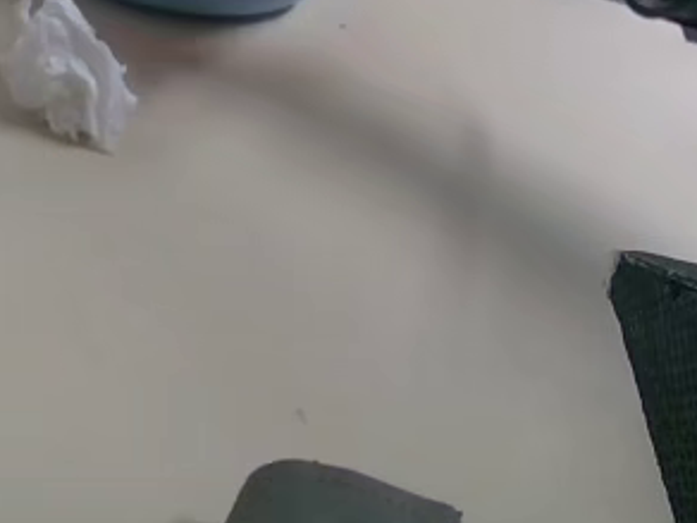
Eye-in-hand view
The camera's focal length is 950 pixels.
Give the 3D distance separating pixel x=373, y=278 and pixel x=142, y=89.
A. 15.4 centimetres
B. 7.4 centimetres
A
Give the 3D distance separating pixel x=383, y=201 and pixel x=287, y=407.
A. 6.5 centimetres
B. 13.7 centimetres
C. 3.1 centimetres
B
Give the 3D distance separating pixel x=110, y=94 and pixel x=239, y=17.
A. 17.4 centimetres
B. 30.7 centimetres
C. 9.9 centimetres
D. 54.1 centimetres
A
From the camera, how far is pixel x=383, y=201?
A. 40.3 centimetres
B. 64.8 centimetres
A
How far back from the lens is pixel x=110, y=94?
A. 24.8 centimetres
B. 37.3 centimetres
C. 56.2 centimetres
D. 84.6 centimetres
B
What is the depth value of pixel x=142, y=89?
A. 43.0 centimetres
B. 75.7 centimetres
A
